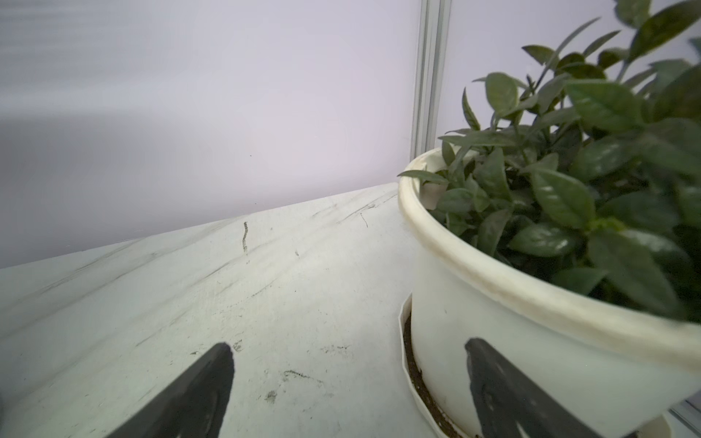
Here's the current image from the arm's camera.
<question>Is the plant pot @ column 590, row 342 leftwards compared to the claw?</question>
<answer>no</answer>
